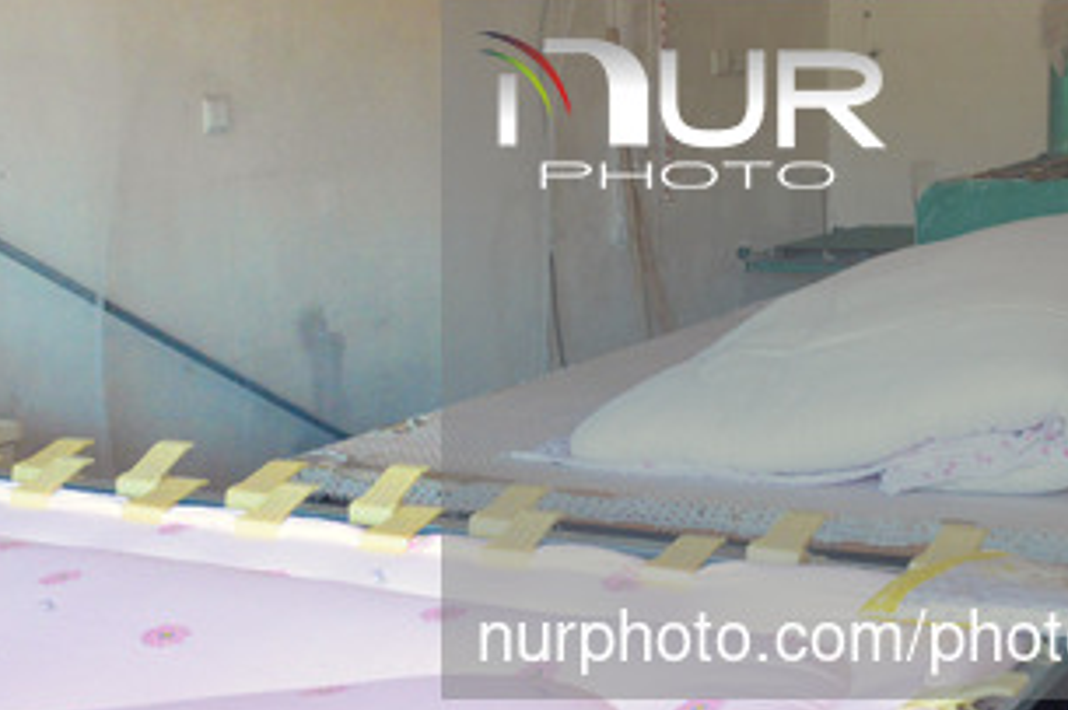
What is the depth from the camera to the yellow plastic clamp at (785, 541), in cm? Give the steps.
Edges: (746, 558), (823, 515)
Real size across the view ≈ 9.4 cm
Apparent size = √((823 − 746)² + (558 − 515)²) = 88 px
Focal length ≈ 1960 px
Depth = focal length × real size ÷ apparent size = 1960 × 9.4 ÷ 88 = 209.4 cm
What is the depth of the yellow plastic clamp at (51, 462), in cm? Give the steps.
Edges: (17, 484), (91, 440)
Real size across the view ≈ 10.9 cm
Apparent size = √((91 − 17)² + (484 − 440)²) = 86 px
Depth = focal length × real size ÷ apparent size = 1960 × 10.9 ÷ 86 = 248.4 cm
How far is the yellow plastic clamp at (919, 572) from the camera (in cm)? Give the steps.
Edges: (862, 608), (987, 533)
Real size across the view ≈ 14.9 cm
Apparent size = √((987 − 862)² + (608 − 533)²) = 146 px
Depth = focal length × real size ÷ apparent size = 1960 × 14.9 ÷ 146 = 200.0 cm
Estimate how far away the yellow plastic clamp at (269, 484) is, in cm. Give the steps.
Edges: (229, 507), (299, 460)
Real size across the view ≈ 10.3 cm
Apparent size = √((299 − 229)² + (507 − 460)²) = 84 px
Depth = focal length × real size ÷ apparent size = 1960 × 10.3 ÷ 84 = 240.3 cm
